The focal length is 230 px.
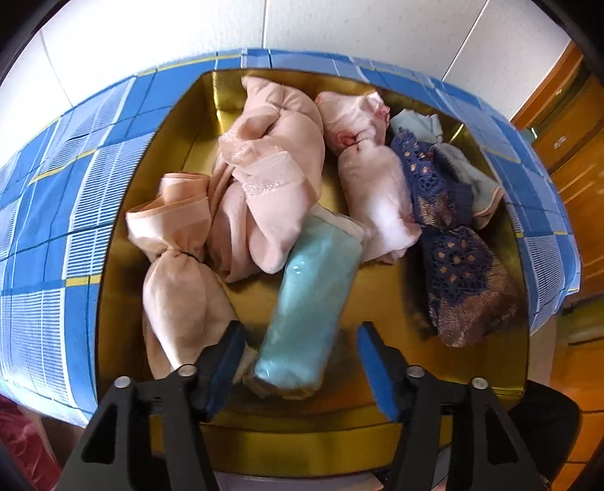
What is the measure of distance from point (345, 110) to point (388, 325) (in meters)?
0.175

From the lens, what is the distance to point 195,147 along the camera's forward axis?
0.562ft

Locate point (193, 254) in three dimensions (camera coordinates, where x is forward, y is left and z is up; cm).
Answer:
(11.8, 5.8, 0.3)

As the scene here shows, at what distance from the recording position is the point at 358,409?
0.417 ft

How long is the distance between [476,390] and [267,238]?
0.383 ft

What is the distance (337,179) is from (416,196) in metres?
0.069

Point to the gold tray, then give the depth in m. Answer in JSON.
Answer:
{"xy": [177, 125], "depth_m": 0.139}

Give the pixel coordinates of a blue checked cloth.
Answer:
[57, 212]

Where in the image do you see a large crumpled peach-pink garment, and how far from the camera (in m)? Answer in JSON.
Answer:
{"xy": [272, 181], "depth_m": 0.110}

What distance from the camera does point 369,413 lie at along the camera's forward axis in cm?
12.6

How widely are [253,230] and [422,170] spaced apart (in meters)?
0.118

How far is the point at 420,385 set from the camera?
0.065m

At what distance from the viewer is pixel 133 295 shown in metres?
0.110

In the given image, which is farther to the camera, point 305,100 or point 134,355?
point 305,100

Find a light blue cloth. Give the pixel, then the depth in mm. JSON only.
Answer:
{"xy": [464, 166], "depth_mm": 152}

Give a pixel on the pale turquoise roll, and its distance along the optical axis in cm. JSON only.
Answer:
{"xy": [308, 306], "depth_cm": 11.5}

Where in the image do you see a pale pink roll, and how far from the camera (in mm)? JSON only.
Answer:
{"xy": [374, 196], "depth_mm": 145}

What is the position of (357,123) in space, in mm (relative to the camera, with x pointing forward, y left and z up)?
(162, -47, 111)

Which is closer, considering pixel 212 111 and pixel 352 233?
pixel 352 233

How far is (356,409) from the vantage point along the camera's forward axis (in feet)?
0.418

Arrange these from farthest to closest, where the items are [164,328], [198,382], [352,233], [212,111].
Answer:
[212,111] → [352,233] → [164,328] → [198,382]

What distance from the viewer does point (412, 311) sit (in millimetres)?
156

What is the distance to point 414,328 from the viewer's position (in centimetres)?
15.1
